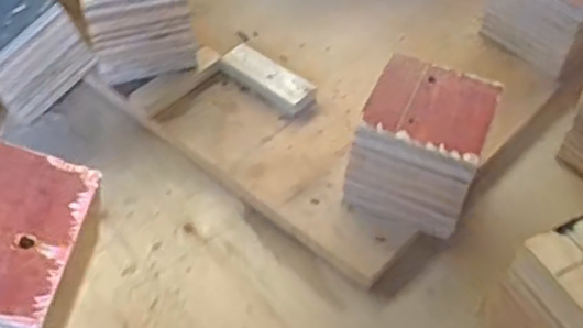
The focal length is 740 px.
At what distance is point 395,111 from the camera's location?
555mm

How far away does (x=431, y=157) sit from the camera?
1.781 feet

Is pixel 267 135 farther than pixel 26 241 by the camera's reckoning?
Yes

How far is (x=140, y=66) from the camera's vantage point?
0.674 meters

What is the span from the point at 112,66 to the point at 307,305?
0.280 m

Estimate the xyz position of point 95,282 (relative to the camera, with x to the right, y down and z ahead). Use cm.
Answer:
(-15.4, 9.3, 57.2)

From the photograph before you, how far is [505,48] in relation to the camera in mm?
776

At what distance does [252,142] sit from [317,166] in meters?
0.062

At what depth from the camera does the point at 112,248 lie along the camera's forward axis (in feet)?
1.948

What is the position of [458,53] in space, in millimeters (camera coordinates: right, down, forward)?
(163, -109, 746)

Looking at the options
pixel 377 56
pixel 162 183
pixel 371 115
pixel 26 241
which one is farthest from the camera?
pixel 377 56

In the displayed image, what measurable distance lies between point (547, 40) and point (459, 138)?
9.66 inches

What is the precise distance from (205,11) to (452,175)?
1.174ft

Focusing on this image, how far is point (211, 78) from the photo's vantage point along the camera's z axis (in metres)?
0.711

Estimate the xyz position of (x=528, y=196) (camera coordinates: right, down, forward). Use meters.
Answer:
(0.209, 0.029, 0.680)

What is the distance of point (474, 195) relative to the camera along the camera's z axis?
662 mm

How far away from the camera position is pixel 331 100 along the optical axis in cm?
70.2

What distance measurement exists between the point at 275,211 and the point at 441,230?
0.131m

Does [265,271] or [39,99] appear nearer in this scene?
[265,271]

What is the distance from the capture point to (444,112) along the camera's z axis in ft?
1.840

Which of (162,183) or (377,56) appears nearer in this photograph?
(162,183)

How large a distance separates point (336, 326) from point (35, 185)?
0.898 feet

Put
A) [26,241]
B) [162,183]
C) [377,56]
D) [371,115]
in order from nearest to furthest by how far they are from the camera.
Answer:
[26,241] < [371,115] < [162,183] < [377,56]
